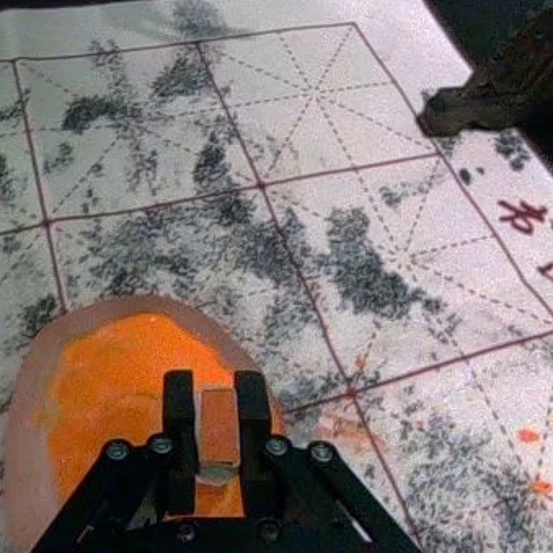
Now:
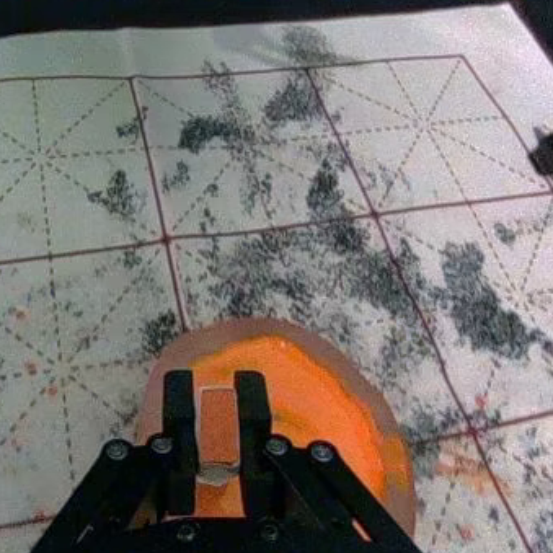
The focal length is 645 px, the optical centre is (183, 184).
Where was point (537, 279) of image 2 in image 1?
[420, 240]
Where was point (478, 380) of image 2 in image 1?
[359, 343]
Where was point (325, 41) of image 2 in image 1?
[216, 14]
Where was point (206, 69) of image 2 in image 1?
[93, 48]
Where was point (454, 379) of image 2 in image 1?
[335, 343]
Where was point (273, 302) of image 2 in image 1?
[156, 279]
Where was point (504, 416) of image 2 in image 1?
[383, 376]
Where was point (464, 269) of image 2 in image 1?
[348, 235]
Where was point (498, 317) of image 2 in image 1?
[381, 279]
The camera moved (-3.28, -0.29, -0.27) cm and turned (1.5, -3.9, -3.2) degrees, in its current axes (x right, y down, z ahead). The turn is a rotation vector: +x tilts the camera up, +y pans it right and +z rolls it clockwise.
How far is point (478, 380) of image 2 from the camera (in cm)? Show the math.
Match in image 1: (359, 343)
Lens distortion: small
Without the rotation = (359, 343) rotated by (-1.5, 3.9, 3.2) degrees = (399, 376)
Shift in x = 399 - 478 = -79 px
Pixels from centre = 399 - 183 = 216 px
Depth = (focal length * move right - pixels from centre * move ahead) / shift = (645 * (-3.28) - 216 * (-0.27)) / (-79) = (-2115.6 - (-58.32)) / (-79) = -2057.28 / (-79) = 26.0 cm
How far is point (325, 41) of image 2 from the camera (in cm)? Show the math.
Match in image 1: (216, 14)
Lens distortion: small
Without the rotation = (216, 14) rotated by (-1.5, 3.9, 3.2) degrees = (269, 34)
Shift in x = 269 - 325 = -56 px
Pixels from centre = 269 - 183 = 86 px
Depth = (focal length * move right - pixels from centre * move ahead) / shift = (645 * (-3.28) - 86 * (-0.27)) / (-56) = (-2115.6 - (-23.22)) / (-56) = -2092.38 / (-56) = 37.4 cm
